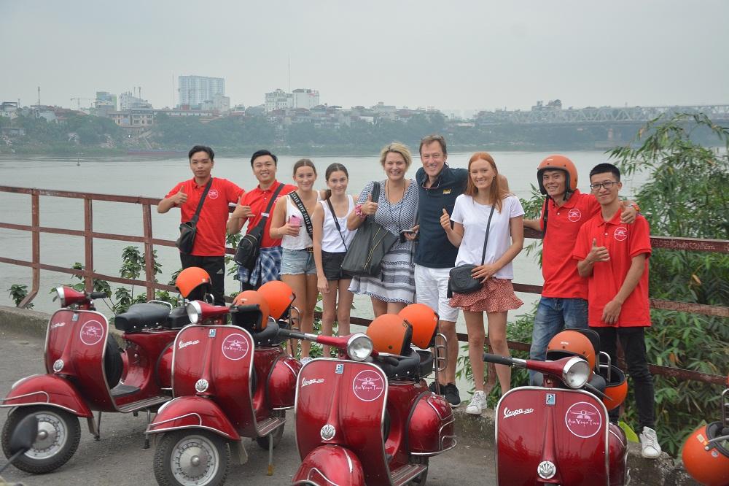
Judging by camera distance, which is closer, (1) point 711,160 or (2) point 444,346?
(2) point 444,346

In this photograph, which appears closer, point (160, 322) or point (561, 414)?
point (561, 414)

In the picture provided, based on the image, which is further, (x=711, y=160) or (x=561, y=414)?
(x=711, y=160)

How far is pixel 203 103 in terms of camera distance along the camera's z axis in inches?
920

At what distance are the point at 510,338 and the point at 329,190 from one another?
6.43 ft

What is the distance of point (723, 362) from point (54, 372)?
13.2ft

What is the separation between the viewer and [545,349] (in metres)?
4.44

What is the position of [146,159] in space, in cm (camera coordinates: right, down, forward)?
(-606, -231, 2233)

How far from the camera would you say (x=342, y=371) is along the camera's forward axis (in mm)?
3668

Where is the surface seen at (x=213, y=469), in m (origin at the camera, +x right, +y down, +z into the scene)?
(-0.74, 1.11, 3.94)

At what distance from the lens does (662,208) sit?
6.10 m

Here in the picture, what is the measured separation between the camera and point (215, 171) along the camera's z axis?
27.4 meters

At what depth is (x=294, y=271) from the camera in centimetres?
551

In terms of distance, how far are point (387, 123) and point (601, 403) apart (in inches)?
409

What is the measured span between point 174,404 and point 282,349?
0.82 m

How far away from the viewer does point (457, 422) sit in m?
4.82

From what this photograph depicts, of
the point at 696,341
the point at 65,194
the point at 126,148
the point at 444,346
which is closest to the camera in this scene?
the point at 444,346

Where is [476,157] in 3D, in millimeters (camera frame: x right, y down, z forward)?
(638, -489, 4594)

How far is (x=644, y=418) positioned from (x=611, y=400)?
0.60 m

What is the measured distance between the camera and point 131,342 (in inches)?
188

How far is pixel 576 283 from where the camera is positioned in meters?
4.26

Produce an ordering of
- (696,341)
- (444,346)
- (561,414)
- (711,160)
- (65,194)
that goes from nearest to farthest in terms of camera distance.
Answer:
(561,414)
(444,346)
(696,341)
(711,160)
(65,194)

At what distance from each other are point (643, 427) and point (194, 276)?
2.56 meters
